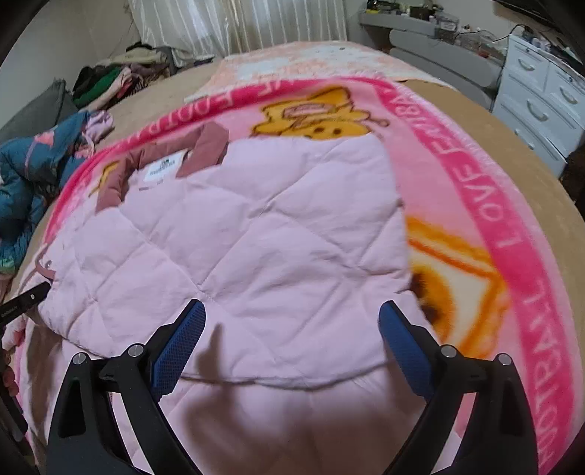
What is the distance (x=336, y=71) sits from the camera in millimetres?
500

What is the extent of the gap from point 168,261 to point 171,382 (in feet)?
0.336

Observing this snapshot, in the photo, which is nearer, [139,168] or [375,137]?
[375,137]

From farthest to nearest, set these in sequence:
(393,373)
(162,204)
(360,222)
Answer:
(162,204), (360,222), (393,373)

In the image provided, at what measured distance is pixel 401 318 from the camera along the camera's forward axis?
0.300ft

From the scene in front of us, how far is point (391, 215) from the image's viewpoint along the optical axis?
0.482ft

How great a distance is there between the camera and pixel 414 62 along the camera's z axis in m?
1.115

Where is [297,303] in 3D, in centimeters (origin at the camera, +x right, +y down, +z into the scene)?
(0.3, 3.6, 12.1)

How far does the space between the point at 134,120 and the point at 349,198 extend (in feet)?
2.906

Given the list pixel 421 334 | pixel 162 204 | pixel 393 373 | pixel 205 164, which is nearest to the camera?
pixel 421 334

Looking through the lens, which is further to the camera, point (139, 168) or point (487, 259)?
point (139, 168)

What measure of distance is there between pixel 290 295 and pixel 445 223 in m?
0.168

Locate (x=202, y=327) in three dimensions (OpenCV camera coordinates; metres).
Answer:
(-0.048, 0.048, 0.109)

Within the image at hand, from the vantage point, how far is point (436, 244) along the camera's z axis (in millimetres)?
175

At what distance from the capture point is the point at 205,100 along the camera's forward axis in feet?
1.249

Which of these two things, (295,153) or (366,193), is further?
(295,153)

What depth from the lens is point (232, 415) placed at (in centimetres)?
10.2

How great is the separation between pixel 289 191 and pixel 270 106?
0.999 ft

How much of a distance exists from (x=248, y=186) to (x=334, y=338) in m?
0.120

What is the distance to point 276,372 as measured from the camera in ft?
0.356

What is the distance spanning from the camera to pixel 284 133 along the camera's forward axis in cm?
31.4

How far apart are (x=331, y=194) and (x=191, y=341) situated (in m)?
0.124

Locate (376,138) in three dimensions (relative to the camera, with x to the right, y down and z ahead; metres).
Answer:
(0.077, -0.092, 0.189)
